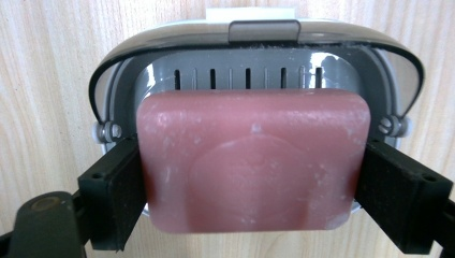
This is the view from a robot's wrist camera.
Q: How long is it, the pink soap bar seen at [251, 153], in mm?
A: 73 mm
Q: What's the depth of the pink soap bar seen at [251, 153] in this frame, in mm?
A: 74 mm
